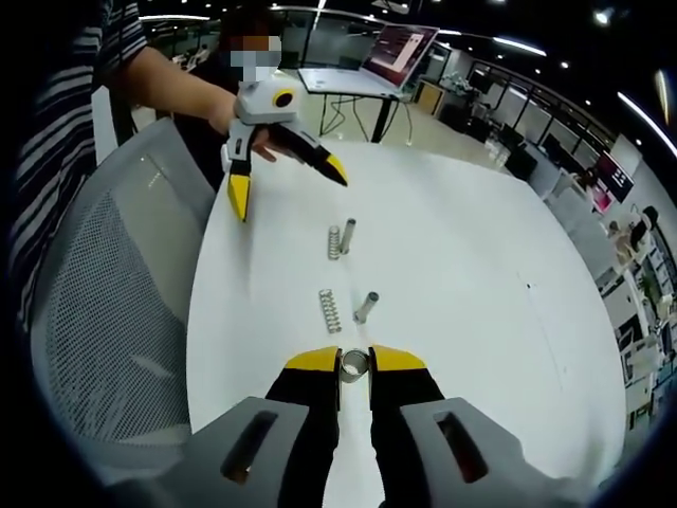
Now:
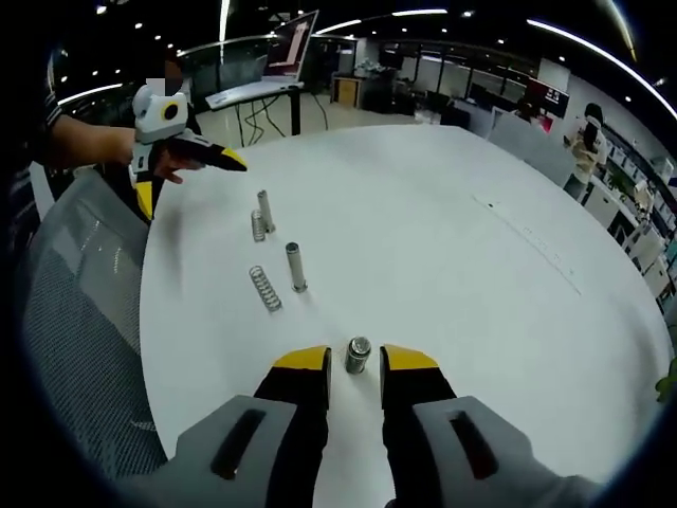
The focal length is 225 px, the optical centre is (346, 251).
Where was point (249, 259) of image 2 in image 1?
[320, 277]
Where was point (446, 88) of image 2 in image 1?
[523, 128]
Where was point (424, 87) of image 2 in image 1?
[503, 118]
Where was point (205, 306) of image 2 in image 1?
[271, 307]
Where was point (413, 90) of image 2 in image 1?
[491, 118]
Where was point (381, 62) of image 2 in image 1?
[469, 81]
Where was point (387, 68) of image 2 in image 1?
[474, 88]
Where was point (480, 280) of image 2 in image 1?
[493, 355]
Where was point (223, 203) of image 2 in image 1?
[302, 201]
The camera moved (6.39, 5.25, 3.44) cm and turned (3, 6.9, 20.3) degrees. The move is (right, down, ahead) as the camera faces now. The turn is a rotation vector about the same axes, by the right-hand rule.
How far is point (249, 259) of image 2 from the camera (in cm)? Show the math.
In image 1: (320, 277)
Lens distortion: too large to triangulate
Estimated depth ≈ 25.2 cm
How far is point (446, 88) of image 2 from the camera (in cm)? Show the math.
In image 1: (523, 128)
Lens distortion: too large to triangulate
Estimated depth ≈ 356.8 cm
